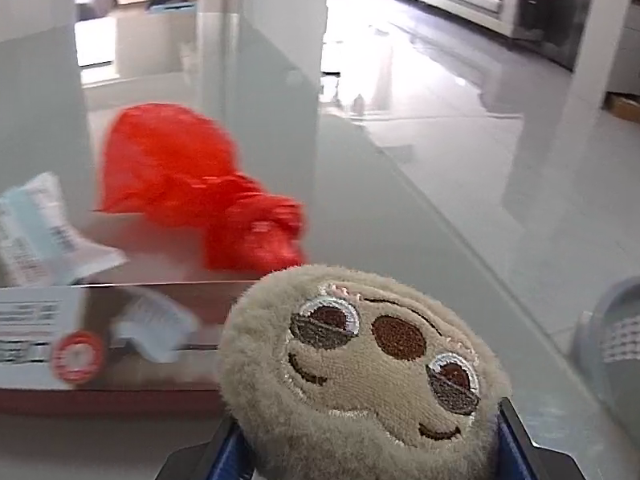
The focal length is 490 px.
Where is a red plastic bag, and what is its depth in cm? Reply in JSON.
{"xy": [196, 178], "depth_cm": 29.0}
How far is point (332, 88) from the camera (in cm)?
275.0
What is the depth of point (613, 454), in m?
0.222
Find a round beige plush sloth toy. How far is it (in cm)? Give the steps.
Location: (364, 395)
Edges: (218, 371), (496, 429)
Span in the image = sqrt((496 - 218)^2 + (429 - 371)^2) = 284 px
True span: about 6.3 cm
Distance = focal length * true span / span in the image = 490 * 6.3 / 284 = 10.9 cm
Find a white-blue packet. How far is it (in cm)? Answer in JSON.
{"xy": [38, 235], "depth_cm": 23.9}
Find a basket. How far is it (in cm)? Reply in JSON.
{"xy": [621, 307], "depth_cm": 36.8}
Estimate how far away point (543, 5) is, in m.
3.857
